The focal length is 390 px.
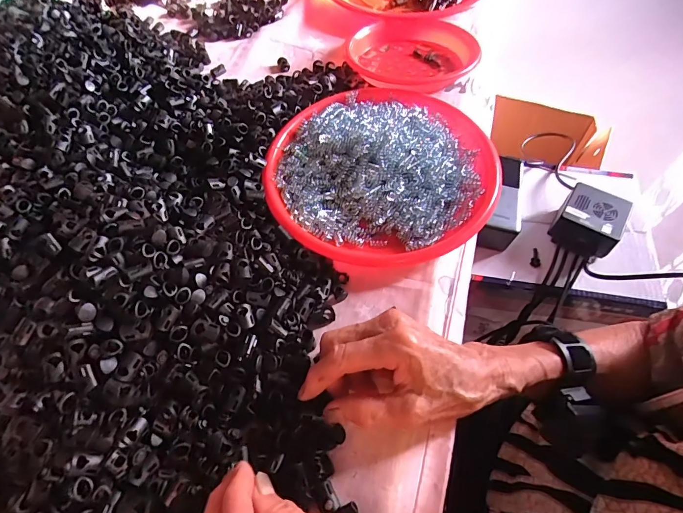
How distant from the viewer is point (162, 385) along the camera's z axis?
0.285 metres

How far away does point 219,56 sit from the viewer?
0.540m

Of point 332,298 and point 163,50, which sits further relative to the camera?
point 163,50

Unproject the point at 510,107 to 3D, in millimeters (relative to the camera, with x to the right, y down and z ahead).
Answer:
(398, -351, 919)

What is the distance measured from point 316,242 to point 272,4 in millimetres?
444

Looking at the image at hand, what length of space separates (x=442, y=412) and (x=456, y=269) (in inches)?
5.88

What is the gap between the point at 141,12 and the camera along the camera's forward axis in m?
0.601

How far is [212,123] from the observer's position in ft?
1.410

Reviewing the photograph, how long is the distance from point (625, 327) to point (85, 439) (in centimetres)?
44.5

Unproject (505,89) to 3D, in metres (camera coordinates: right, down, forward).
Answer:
(0.562, -0.570, 1.336)

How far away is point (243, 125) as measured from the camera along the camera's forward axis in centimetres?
41.7

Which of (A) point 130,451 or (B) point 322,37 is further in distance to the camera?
(B) point 322,37

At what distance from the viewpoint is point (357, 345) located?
262mm

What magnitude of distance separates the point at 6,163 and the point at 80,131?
0.081 meters

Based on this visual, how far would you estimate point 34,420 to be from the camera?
0.832 feet

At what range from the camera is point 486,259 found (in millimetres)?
542

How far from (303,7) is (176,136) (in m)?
0.328

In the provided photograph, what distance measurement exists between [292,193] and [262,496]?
0.842 feet

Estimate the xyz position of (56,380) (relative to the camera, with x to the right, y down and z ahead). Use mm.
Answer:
(-196, 85, 267)

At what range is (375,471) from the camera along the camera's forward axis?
27.1 centimetres

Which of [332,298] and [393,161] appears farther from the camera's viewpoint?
[393,161]

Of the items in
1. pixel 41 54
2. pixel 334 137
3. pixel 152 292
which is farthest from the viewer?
pixel 41 54

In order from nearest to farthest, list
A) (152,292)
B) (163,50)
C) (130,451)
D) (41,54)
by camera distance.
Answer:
(130,451)
(152,292)
(41,54)
(163,50)
